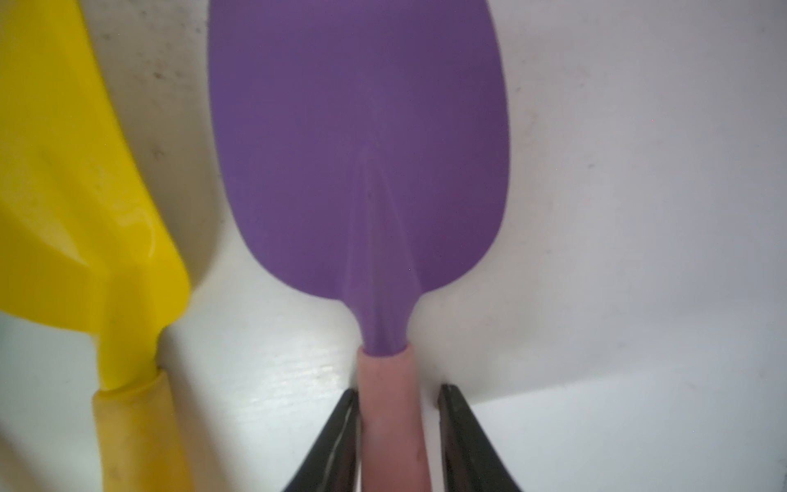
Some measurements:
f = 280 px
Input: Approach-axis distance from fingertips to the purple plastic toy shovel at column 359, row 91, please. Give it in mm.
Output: 19 millimeters
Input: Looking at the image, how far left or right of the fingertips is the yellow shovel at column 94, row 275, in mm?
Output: Left 87 millimeters
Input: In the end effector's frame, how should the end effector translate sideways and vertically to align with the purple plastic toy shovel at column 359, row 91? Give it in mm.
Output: Left 10 millimeters, then up 89 millimeters
